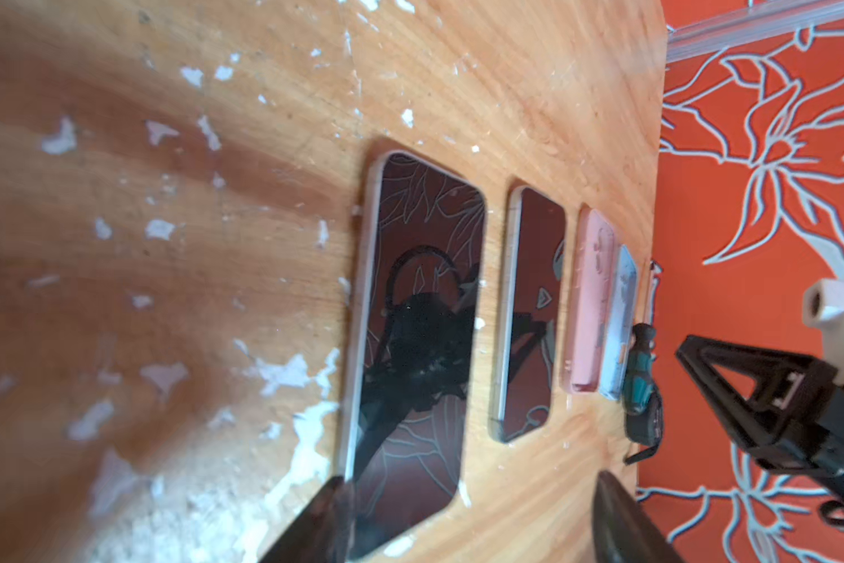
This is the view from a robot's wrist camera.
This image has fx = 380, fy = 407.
1. How far should I advance the hand so its fingertips are level with the pink case at (597, 249)?
(A) 35 mm (B) 137 mm (C) 69 mm (D) 270 mm
D
2. How far should I advance the hand so its fingertips are level with the phone at (522, 357)?
(A) 73 mm (B) 41 mm (C) 130 mm
C
3. aligned with the phone at (522, 357) within 40 mm?
(A) No (B) Yes
A
